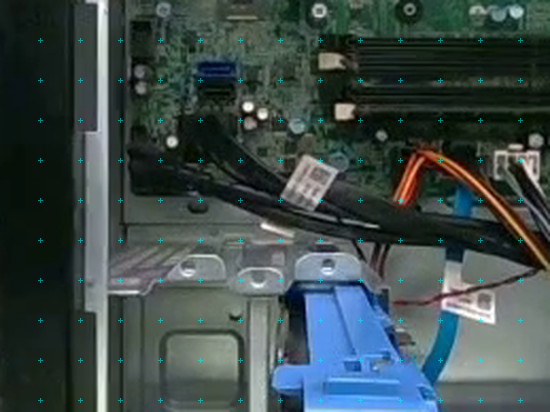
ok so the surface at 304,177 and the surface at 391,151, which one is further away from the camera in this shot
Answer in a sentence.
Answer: Checking the surface at 304,177 against the surface at 391,151, the farther from the camera turns out to be the surface at 391,151.
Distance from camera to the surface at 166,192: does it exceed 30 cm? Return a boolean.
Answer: True
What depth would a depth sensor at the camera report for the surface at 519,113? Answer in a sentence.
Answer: Seen from the camera, the surface at 519,113 lies at a depth of 35 cm.
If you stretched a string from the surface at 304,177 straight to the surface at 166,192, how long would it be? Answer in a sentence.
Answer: The distance separating the surface at 304,177 and the surface at 166,192 is roughly 9 cm.
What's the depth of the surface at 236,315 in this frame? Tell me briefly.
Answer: The surface at 236,315 is at a depth of 38 cm.
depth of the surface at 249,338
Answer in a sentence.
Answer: Judging by eye, the surface at 249,338 is 37 cm from the camera.
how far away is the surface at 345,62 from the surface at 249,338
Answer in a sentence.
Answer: The Euclidean distance from the surface at 249,338 to the surface at 345,62 measures 13 cm.
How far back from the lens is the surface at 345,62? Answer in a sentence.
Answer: Measured from the camera, the surface at 345,62 is 35 cm away.
